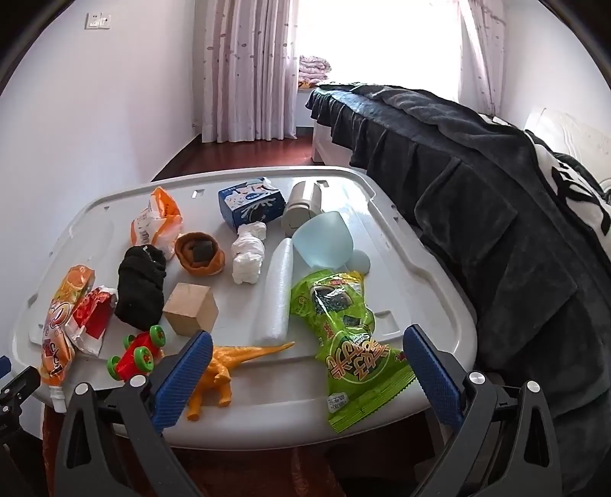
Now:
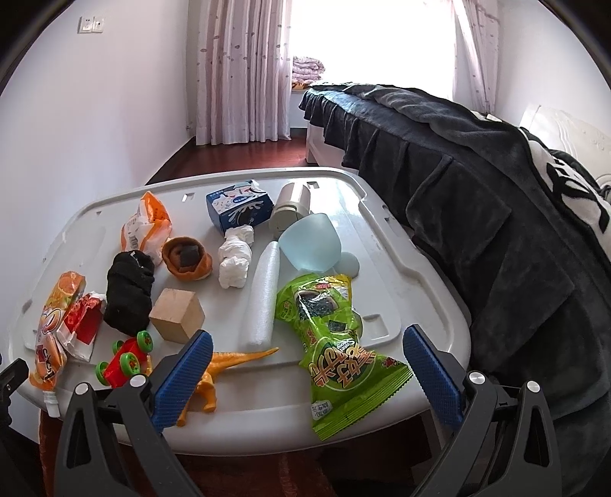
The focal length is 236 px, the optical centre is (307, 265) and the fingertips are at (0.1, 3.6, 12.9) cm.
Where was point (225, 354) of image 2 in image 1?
[242, 348]
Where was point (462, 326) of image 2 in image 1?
[469, 324]
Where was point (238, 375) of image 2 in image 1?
[254, 369]
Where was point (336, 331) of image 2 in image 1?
[351, 325]
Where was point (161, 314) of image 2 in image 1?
[175, 309]
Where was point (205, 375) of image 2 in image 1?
[221, 369]
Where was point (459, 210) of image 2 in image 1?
[467, 211]
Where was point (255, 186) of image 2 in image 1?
[267, 183]
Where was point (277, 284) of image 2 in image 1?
[291, 279]
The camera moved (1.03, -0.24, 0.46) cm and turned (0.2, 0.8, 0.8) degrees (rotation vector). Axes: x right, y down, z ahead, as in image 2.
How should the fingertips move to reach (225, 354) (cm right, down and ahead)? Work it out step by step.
Match in image 1: (242, 348)
Lens distortion: too large to triangulate
Depth by eye ≈ 15.4 cm
Right of the camera ≈ -6.0 cm
Down from the camera ≈ 6.4 cm
From the fingertips = (right, down, depth) − fingertips = (-6.0, 6.4, 15.4) − (0.1, 3.6, 12.9) = (-6.1, 2.8, 2.5) cm
Between the fingers? no
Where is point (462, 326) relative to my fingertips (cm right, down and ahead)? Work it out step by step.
Match in image 1: (469, 324)
Lens distortion: too large to triangulate
Depth by eye ≈ 20.2 cm
Right of the camera ≈ 16.2 cm
Down from the camera ≈ 6.4 cm
From the fingertips = (right, down, depth) − fingertips = (16.2, 6.4, 20.2) − (0.1, 3.6, 12.9) = (16.1, 2.8, 7.3) cm
Between the fingers? no
